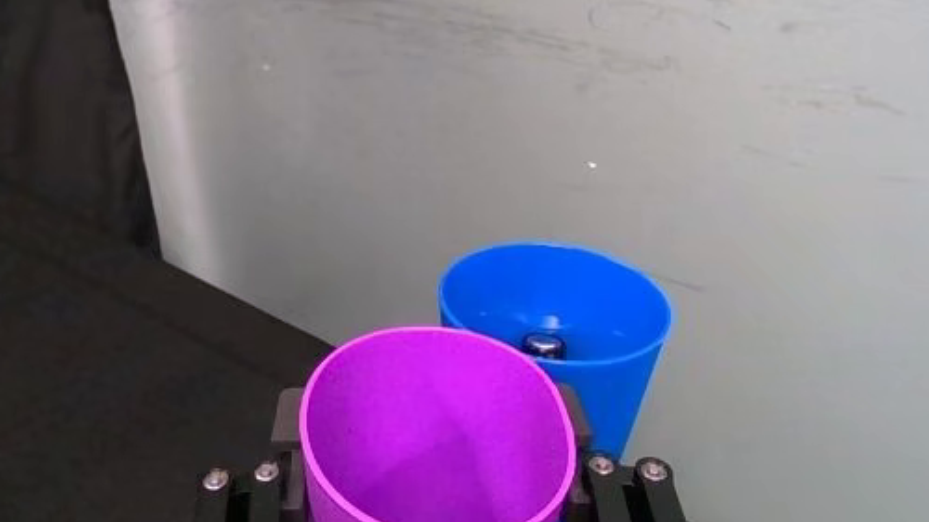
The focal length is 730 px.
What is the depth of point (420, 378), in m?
0.164
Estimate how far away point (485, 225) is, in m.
0.742
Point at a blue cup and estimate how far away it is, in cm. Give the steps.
Position in the image: (569, 303)
Opposite edges: (483, 249), (647, 384)
Apparent span = √((647 − 483)² + (384 − 249)²) = 212 px
Physical span ≈ 6.2 cm
Depth = focal length × physical span ÷ apparent span = 730 × 6.2 ÷ 212 = 21.3 cm
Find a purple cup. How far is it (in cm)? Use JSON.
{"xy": [433, 430], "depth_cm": 16.7}
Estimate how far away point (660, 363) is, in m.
0.668
